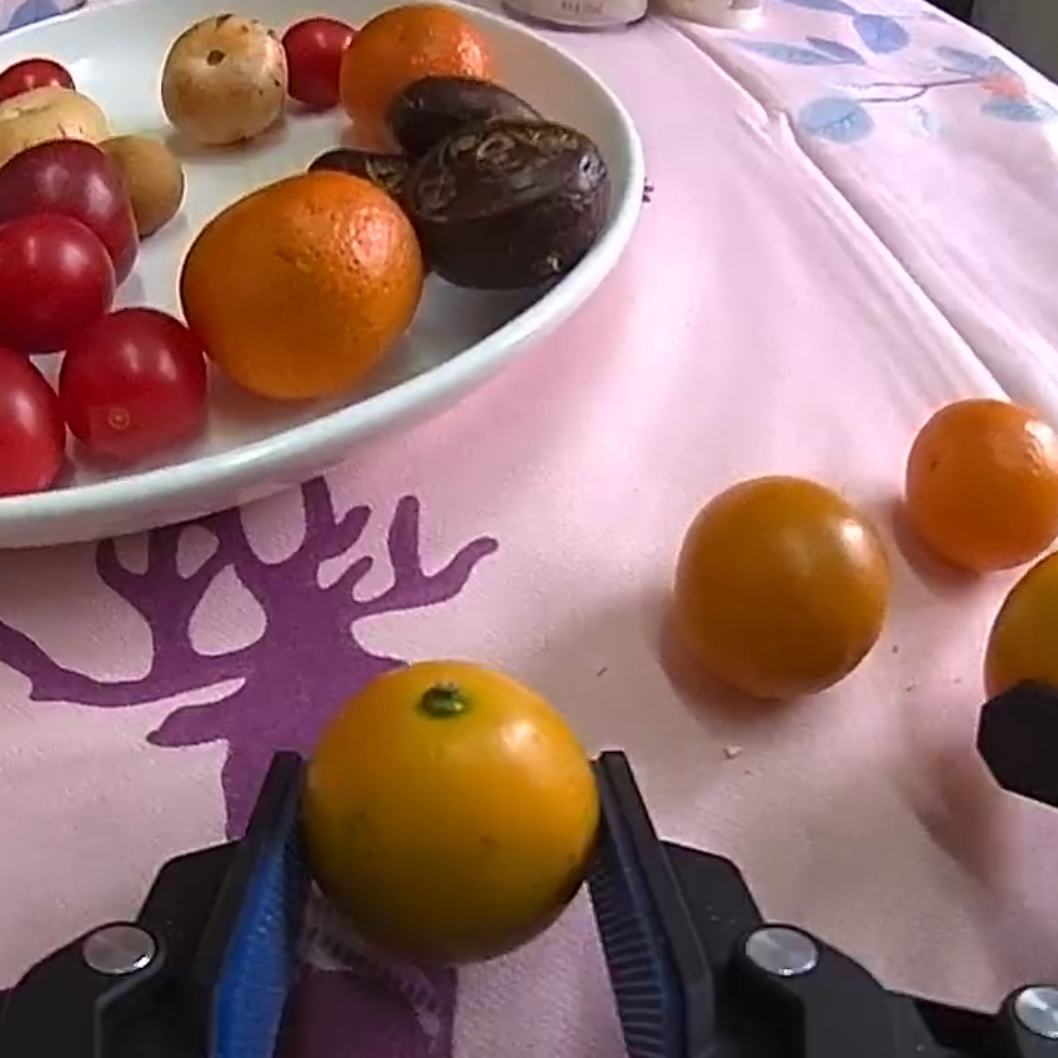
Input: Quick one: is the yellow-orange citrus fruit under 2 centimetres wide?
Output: no
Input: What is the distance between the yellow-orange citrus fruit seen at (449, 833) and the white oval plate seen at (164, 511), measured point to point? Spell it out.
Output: seven centimetres
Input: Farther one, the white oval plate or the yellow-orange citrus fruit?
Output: the white oval plate
